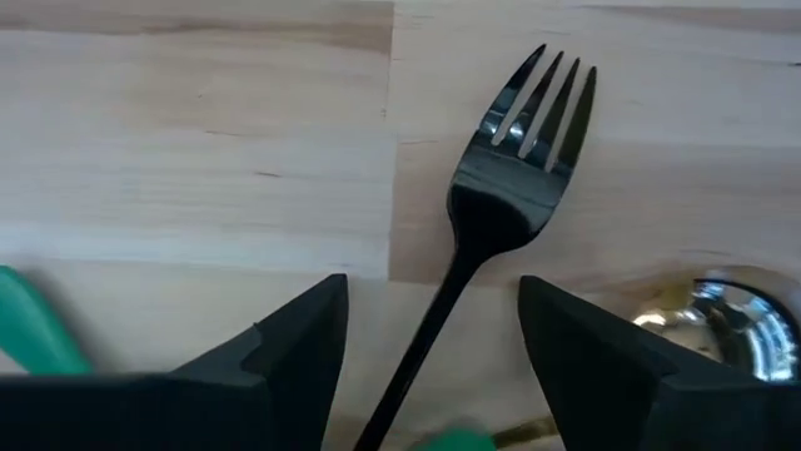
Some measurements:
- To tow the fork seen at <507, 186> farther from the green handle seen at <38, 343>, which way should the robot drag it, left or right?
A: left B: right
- B
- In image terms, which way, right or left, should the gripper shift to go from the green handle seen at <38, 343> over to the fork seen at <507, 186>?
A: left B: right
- B
